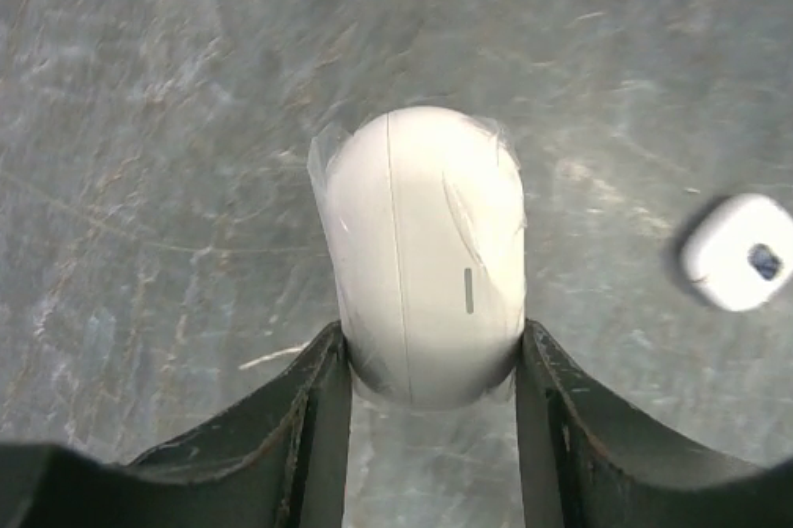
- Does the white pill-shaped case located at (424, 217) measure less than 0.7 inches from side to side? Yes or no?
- No.
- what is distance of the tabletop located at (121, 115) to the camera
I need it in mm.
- Approx. 283 millimetres.
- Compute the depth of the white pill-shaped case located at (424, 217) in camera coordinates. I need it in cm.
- Approx. 11.7 centimetres.
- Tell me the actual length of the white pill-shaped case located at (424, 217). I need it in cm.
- Approx. 6.3 centimetres.
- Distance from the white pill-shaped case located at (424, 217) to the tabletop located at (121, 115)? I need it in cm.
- Approx. 22.8 centimetres.
